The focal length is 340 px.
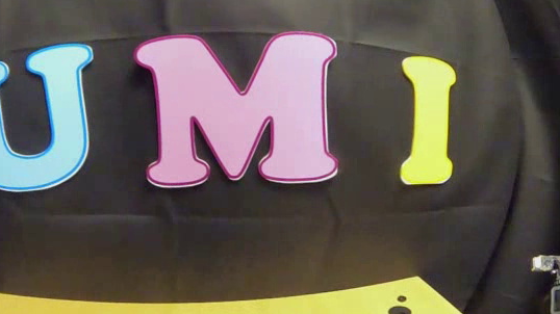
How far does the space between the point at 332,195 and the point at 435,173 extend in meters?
0.24

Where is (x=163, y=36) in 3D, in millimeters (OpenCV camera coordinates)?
(-180, -239, 515)

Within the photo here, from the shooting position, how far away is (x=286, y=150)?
1.989 ft

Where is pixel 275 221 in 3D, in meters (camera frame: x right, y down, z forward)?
(-0.006, 0.143, 0.647)

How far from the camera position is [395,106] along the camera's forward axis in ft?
2.03

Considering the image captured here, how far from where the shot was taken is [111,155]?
54.3cm

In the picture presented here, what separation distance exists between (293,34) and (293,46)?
24 mm

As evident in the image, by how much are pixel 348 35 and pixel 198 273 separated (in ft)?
2.00

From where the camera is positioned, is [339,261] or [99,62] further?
[339,261]

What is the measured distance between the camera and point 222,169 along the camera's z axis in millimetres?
596

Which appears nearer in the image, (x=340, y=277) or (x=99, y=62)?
(x=99, y=62)

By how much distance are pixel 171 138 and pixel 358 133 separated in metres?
0.35

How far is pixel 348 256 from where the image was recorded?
0.70 meters

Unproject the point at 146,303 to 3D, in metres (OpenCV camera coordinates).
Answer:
(-0.278, 0.371, 0.628)

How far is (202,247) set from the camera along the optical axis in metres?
0.62

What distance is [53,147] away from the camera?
50.4 centimetres

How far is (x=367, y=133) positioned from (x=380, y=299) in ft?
1.26

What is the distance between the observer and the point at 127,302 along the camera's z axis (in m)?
0.62

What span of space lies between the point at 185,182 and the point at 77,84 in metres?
0.28

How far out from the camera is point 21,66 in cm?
45.7
